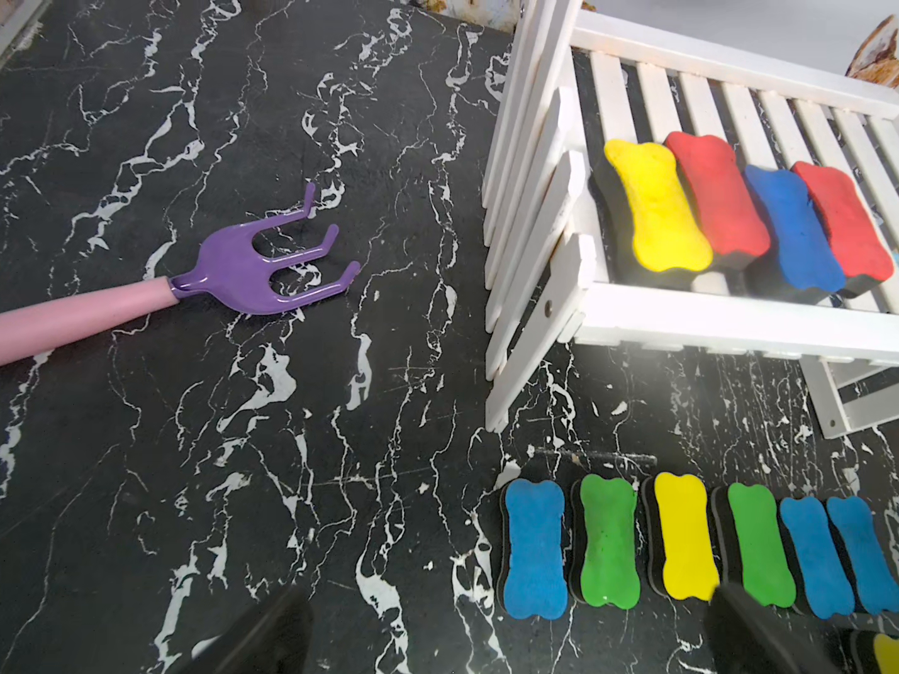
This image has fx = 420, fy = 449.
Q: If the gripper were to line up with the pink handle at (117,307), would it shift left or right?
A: left
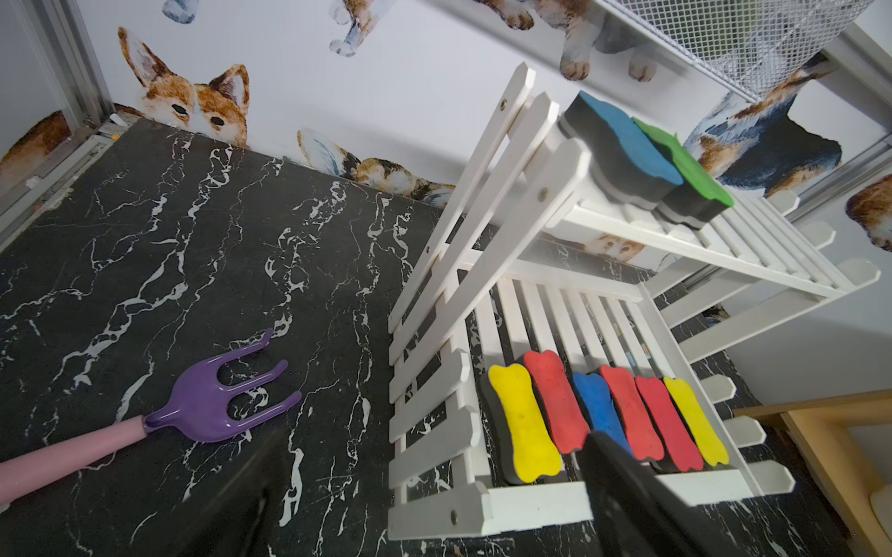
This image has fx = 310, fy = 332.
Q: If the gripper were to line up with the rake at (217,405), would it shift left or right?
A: left
